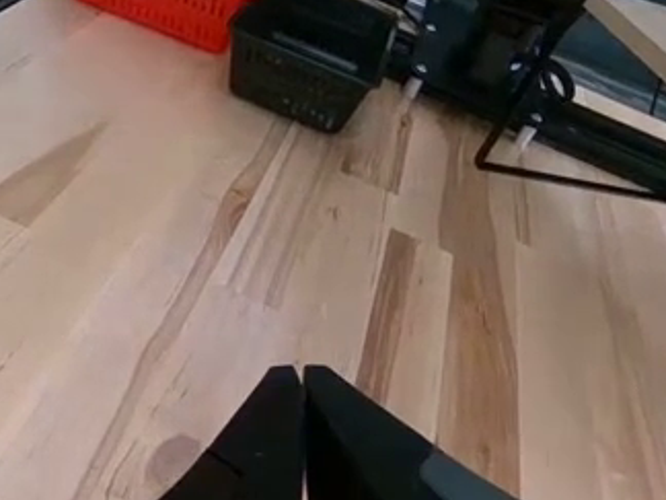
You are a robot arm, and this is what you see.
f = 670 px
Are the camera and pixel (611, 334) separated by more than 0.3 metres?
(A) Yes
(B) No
A
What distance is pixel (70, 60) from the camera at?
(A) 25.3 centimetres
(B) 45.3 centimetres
B
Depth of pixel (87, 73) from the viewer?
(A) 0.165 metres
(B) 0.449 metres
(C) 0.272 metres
B
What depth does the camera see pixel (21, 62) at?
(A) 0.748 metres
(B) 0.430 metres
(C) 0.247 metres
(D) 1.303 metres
B
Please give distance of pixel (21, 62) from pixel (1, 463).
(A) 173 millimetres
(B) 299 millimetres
B
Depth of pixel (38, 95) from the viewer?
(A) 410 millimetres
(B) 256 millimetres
A
